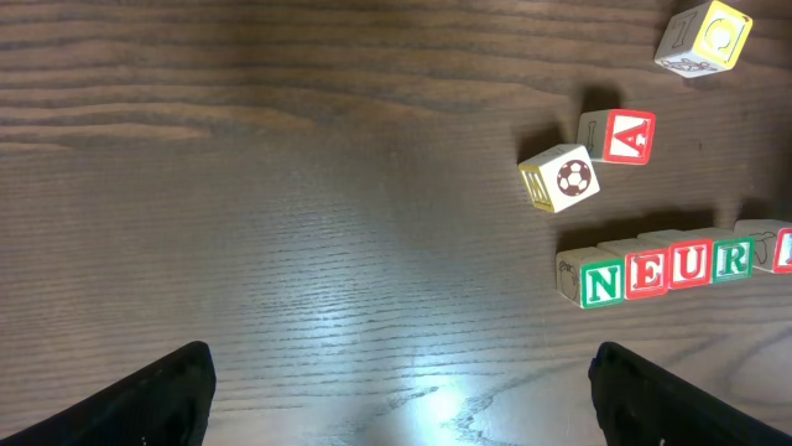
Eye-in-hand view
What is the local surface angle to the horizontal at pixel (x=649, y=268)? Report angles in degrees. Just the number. 0
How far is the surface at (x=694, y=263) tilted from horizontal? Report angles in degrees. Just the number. 1
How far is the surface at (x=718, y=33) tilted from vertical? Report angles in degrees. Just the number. 89
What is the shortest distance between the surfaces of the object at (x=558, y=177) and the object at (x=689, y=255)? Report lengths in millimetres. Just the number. 61
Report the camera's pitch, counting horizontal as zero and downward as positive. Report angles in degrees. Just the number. 78
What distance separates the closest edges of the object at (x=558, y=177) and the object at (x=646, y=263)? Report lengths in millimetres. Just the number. 45
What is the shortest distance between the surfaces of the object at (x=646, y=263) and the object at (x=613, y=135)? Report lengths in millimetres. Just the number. 51
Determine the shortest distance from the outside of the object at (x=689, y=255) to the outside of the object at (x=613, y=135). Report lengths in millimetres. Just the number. 54
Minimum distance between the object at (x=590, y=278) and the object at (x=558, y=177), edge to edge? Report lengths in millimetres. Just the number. 38
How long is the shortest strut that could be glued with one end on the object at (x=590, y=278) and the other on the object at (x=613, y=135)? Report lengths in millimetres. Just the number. 55
